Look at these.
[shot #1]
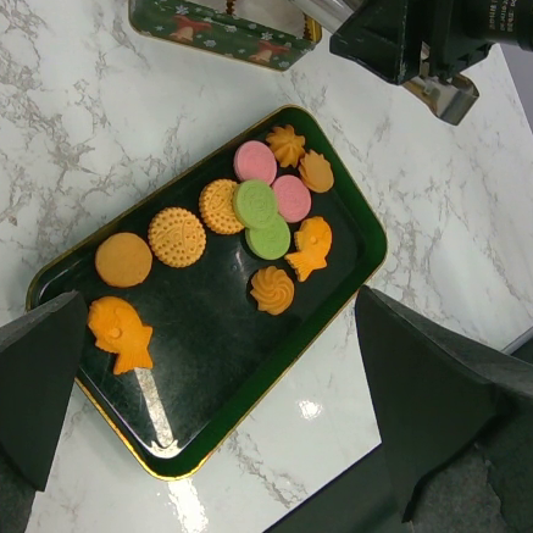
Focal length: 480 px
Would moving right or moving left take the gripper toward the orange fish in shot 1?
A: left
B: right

A

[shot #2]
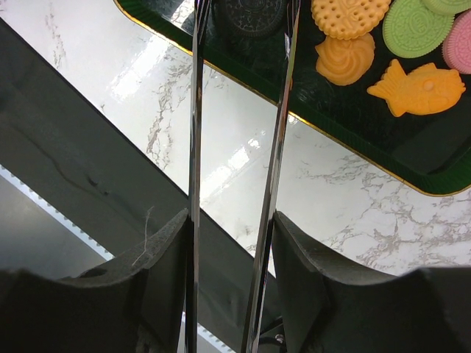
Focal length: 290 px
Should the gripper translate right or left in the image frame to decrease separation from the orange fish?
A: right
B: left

A

